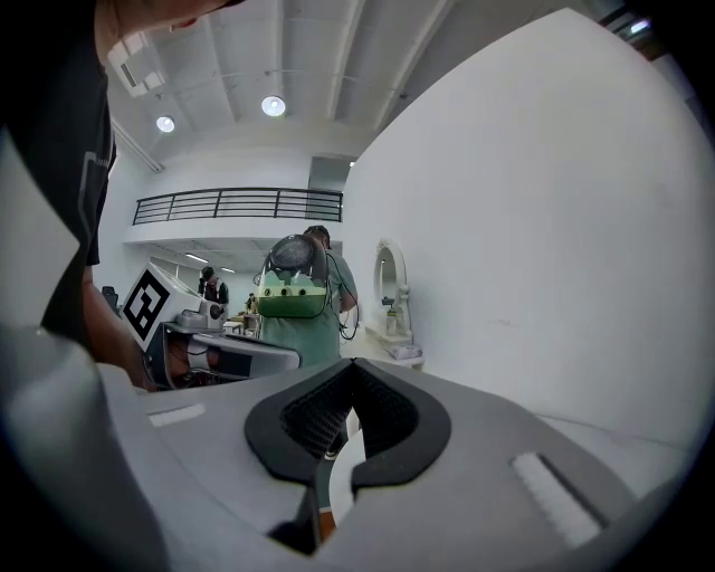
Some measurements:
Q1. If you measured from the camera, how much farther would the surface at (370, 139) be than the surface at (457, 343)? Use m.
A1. 3.51 m.

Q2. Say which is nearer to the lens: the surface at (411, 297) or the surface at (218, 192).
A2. The surface at (411, 297).

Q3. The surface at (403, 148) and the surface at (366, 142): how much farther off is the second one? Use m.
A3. 3.03 m.

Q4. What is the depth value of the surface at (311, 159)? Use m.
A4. 3.84 m.

